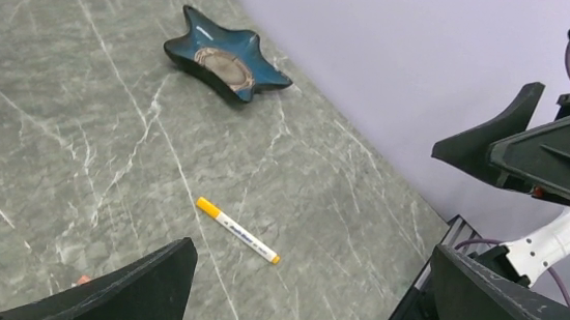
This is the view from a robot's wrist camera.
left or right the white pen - Left.
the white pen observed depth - 19.4 inches.
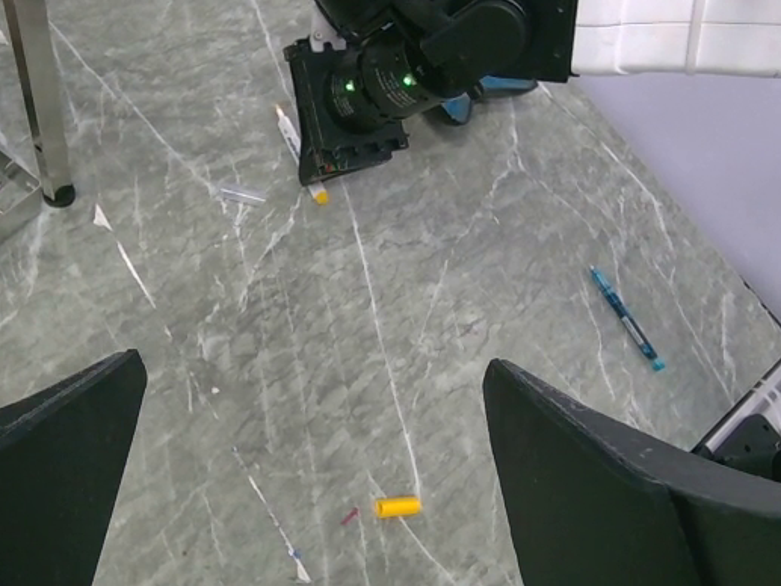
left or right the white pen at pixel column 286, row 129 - Left.
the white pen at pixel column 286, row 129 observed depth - 21.8 inches.
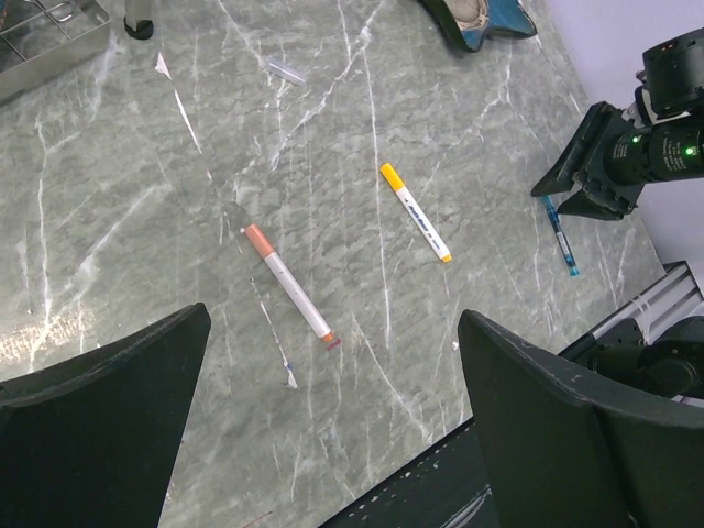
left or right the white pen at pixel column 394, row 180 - Right.
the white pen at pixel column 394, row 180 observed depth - 17.7 inches.
